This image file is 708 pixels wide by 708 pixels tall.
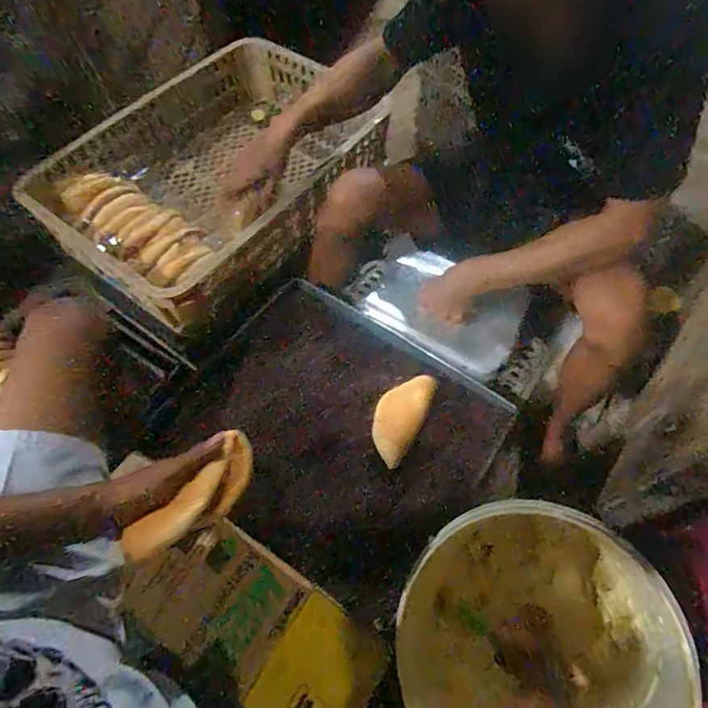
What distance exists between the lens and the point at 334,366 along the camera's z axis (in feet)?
2.790

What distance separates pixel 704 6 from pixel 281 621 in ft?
4.748

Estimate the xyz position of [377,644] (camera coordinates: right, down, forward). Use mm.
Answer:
(32, 364, 592)

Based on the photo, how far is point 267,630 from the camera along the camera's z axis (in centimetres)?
59.3

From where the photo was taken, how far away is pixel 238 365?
88.7cm

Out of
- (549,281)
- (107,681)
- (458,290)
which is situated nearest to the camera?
(107,681)

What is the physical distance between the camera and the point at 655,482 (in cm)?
61.7

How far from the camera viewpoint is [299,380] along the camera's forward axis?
0.840 metres

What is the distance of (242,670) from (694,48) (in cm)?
149.9

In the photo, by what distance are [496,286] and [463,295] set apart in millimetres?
57

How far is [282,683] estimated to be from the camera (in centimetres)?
56.3

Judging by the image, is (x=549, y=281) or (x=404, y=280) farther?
(x=404, y=280)

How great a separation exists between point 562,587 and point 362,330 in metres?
0.575

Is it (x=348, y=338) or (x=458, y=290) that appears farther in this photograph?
(x=348, y=338)

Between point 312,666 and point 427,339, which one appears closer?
point 312,666

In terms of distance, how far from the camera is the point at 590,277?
0.684 metres

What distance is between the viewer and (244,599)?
1.994ft

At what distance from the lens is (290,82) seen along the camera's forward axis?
1.110 metres

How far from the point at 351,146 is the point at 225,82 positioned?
28.7 cm

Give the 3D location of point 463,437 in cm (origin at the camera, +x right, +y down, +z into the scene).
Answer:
(17.3, 12.9, 72.4)

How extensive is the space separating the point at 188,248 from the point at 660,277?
0.776 meters

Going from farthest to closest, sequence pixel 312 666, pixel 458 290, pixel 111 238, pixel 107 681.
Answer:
pixel 111 238 > pixel 458 290 > pixel 312 666 > pixel 107 681

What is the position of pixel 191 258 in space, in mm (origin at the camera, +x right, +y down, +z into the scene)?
(-283, -170, 856)
